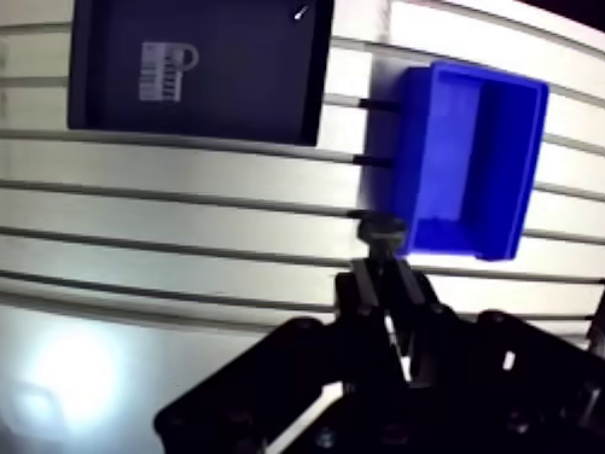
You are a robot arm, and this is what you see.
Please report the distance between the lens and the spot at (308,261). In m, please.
0.438 m

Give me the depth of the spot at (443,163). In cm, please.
40.7 cm

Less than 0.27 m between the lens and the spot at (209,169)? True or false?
False

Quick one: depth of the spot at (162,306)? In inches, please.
17.4 in

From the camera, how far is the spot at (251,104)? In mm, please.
374 mm

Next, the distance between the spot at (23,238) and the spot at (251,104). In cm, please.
26.5 cm

